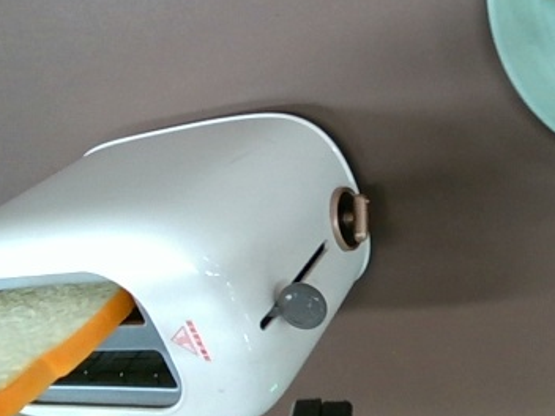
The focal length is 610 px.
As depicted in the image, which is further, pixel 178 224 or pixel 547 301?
pixel 547 301

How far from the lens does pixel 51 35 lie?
0.462 metres

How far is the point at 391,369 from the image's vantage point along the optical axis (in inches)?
18.58

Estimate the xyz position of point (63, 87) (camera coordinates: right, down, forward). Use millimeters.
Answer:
(-157, -90, 480)

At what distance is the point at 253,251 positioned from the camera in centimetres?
29.6

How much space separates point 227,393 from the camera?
0.302 meters

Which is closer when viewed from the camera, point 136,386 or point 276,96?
point 136,386

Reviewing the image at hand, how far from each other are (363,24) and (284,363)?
0.647 feet

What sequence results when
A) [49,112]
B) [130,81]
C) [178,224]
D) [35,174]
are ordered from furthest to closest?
[35,174], [49,112], [130,81], [178,224]

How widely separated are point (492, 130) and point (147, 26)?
0.779 ft

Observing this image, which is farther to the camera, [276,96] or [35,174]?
[35,174]

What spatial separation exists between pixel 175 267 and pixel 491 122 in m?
0.199

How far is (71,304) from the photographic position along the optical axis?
1.078 feet

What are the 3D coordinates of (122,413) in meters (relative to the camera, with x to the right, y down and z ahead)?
(-0.086, 0.115, 0.353)

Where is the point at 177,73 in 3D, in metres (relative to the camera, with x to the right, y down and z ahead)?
(-0.067, -0.092, 0.429)

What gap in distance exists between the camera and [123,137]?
0.478 meters

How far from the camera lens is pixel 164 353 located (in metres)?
0.319

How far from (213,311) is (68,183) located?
0.162 meters

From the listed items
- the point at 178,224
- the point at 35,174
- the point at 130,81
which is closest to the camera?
the point at 178,224

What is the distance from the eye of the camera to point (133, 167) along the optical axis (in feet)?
1.230

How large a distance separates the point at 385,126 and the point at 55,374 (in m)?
0.228

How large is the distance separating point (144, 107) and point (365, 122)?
6.59 inches

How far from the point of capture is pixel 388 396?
48.7 cm
